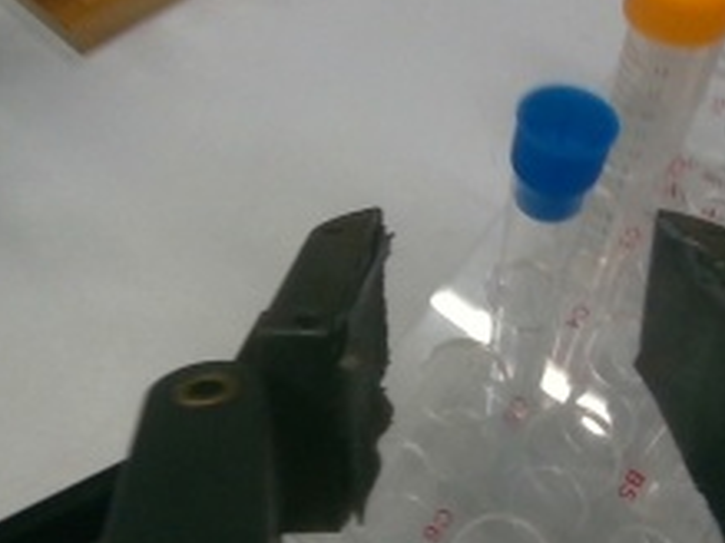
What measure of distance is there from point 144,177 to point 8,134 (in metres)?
0.060

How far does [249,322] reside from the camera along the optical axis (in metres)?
0.231

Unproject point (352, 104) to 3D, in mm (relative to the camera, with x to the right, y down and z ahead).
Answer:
(-3, -65, 277)

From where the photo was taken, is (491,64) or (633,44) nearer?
(633,44)

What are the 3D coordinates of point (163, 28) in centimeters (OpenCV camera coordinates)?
(-8.3, -10.3, 30.9)

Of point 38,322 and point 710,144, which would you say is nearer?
point 710,144

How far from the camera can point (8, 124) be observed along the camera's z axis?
286mm

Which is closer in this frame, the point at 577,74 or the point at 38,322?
the point at 38,322

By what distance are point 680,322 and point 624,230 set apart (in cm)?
7.4

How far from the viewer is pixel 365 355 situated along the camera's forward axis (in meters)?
0.086

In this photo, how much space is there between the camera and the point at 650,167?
0.158 metres

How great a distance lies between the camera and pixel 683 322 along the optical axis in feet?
0.278

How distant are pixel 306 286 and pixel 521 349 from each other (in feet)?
0.233

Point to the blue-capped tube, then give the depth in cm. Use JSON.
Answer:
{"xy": [557, 190], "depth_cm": 11.3}

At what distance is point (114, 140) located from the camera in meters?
0.277

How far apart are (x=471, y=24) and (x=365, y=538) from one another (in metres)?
0.229

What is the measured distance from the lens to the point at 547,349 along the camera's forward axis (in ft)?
0.466

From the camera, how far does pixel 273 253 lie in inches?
9.59
